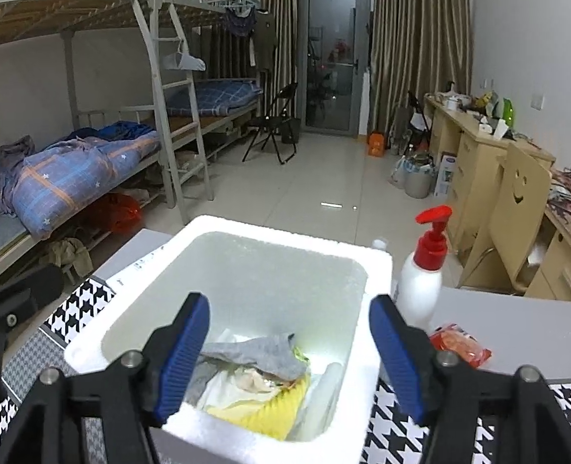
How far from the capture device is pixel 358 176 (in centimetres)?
263.5

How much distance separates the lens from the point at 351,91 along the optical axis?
339.4cm

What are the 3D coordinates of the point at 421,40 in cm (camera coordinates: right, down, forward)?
(152.4, -212.7, 265.8)

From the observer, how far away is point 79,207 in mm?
1119

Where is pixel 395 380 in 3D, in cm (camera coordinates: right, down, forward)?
(3.5, 4.8, 8.5)

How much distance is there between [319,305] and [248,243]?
78 millimetres

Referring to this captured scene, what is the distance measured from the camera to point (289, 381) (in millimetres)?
234

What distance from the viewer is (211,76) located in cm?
350.4

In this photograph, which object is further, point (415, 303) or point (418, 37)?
point (418, 37)

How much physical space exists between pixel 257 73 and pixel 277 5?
90.5 centimetres

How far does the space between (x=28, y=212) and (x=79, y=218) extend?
727 millimetres

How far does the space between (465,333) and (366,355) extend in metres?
0.262

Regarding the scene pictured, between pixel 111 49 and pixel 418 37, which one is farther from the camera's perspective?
pixel 418 37

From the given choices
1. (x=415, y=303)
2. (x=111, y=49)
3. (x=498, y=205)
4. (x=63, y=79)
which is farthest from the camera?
(x=111, y=49)

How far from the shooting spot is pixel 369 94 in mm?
3225

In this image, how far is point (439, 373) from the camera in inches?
2.80

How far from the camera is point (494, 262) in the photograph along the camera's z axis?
1.147 metres

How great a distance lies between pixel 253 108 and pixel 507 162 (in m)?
2.995

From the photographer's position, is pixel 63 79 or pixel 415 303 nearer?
pixel 415 303

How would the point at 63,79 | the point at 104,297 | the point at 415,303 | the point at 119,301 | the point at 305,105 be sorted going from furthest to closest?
the point at 305,105 → the point at 63,79 → the point at 104,297 → the point at 415,303 → the point at 119,301

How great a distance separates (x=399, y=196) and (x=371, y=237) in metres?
0.690

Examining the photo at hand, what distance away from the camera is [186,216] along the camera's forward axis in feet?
6.309

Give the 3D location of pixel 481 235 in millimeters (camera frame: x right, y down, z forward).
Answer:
(937, 28, 1240)
